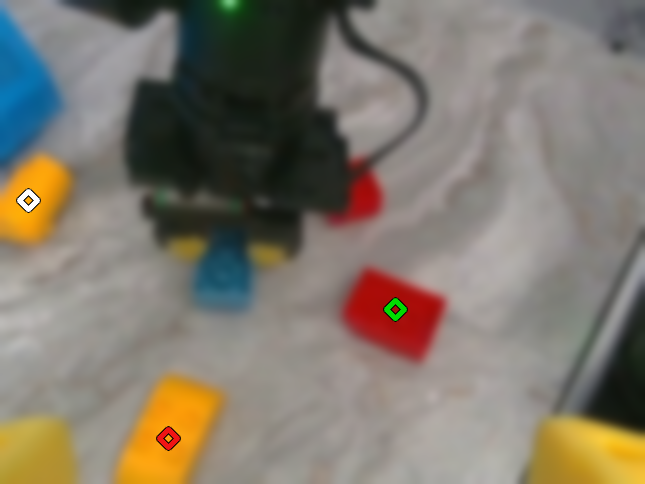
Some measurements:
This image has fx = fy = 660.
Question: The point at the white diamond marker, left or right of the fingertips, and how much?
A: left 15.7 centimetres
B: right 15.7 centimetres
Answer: A

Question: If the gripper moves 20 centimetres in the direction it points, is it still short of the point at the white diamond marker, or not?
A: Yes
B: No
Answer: A

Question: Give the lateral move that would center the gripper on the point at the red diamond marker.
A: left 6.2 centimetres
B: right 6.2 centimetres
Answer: A

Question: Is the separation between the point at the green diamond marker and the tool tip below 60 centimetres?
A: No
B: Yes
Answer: B

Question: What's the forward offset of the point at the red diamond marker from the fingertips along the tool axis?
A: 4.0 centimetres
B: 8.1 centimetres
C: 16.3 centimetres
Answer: C

